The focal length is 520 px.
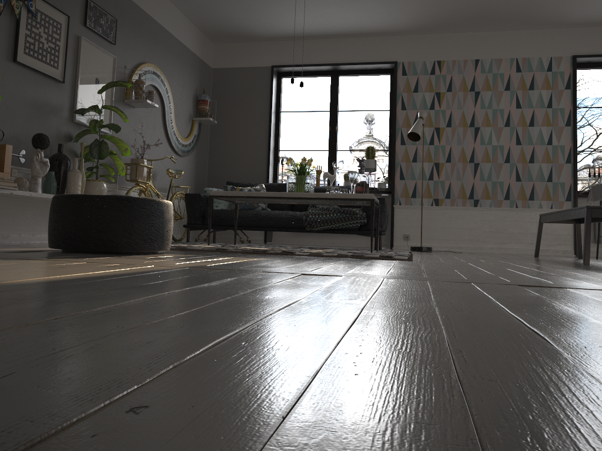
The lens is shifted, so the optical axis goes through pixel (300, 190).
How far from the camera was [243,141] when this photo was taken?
7705 mm

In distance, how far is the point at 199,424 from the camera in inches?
16.5

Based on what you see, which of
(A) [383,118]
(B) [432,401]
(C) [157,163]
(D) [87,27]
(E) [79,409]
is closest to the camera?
(E) [79,409]

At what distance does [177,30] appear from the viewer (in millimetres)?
6734

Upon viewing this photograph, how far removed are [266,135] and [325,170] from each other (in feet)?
103

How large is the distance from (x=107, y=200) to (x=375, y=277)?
5.60 ft

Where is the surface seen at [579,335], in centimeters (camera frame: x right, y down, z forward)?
(48, 25, 89)

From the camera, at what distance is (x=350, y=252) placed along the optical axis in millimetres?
4221

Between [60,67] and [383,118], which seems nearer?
[60,67]

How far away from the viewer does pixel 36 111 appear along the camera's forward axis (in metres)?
4.25

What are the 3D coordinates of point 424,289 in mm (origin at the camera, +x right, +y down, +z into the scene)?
(377, 306, 1593)

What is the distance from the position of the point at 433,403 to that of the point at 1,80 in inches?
168

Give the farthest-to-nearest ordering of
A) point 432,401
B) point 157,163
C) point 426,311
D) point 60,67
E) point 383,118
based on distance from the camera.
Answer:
point 383,118
point 157,163
point 60,67
point 426,311
point 432,401

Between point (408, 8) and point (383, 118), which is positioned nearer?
point (408, 8)

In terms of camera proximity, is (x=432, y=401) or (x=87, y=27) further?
(x=87, y=27)

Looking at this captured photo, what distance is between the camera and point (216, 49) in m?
7.93

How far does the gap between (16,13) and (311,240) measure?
190 inches

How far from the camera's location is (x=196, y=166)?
292 inches

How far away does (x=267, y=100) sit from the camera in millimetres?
7683

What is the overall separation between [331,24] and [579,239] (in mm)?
4057

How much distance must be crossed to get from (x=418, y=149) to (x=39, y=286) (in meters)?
6.33

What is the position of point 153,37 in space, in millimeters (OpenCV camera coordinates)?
(-1740, -1799, 6121)

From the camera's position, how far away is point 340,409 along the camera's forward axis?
18.3 inches
